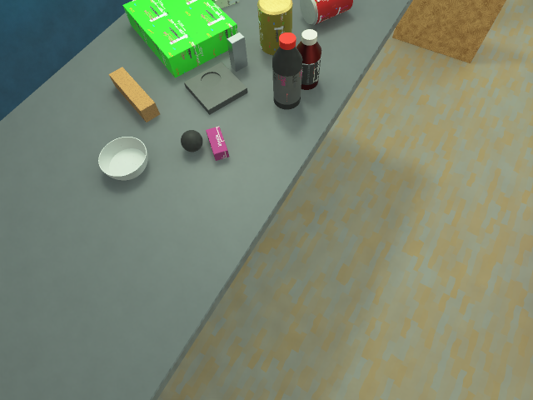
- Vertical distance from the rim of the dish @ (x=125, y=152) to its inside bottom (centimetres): 2.7
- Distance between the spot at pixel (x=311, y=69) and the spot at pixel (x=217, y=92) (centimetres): 20.4
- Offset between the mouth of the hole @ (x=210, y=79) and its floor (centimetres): 0.4
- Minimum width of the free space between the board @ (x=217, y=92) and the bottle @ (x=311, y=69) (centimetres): 10.6
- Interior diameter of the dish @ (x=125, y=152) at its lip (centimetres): 8.9
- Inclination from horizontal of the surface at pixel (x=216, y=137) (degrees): 0
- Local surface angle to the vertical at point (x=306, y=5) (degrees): 0
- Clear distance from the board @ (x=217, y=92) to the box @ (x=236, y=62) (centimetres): 1.5
